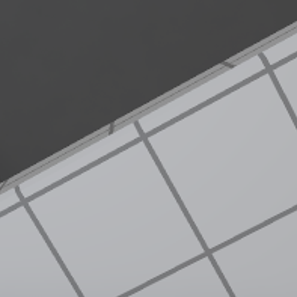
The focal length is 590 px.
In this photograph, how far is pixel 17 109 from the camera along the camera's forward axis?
902 mm

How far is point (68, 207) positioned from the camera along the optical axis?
8.30 inches

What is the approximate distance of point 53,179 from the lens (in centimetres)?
20.8

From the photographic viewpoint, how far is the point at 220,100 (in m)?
0.20

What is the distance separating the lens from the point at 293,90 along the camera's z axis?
0.673ft

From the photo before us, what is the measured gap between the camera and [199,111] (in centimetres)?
20.5
